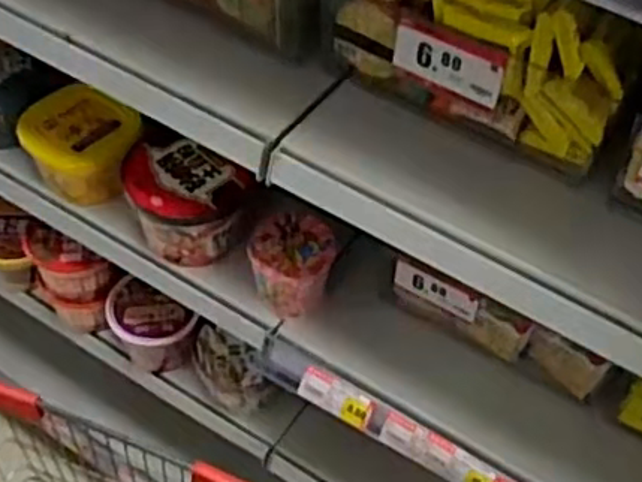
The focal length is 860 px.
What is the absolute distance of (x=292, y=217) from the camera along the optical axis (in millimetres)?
961

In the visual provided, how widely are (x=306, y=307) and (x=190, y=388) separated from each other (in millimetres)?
361

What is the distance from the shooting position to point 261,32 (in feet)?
2.663

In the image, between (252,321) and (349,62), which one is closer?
(349,62)

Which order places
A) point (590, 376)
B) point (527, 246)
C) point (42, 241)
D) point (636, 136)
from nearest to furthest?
point (636, 136) < point (527, 246) < point (590, 376) < point (42, 241)

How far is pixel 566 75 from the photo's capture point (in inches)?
26.80

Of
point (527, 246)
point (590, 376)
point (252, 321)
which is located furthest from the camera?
point (252, 321)

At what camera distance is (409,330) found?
98.8 cm

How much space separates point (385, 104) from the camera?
0.793 metres

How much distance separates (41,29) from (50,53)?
3.1 centimetres

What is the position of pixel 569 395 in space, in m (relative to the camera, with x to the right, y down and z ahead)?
(0.272, 0.170, 0.928)

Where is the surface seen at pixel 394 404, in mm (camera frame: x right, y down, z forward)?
(80, 179, 933)

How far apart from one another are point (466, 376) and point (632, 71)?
43.2cm

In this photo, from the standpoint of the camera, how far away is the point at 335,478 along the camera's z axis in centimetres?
122.0

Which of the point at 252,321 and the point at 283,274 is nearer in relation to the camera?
the point at 283,274

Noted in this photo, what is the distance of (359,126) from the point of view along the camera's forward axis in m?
0.785

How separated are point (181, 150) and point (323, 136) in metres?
0.272

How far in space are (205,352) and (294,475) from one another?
220 millimetres

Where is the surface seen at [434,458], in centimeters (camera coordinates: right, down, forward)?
(12.1, 23.1, 90.3)

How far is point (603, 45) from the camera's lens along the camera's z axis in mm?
667

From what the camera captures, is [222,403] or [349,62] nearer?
[349,62]

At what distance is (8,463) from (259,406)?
333 millimetres

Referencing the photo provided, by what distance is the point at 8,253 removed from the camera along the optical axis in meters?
1.308
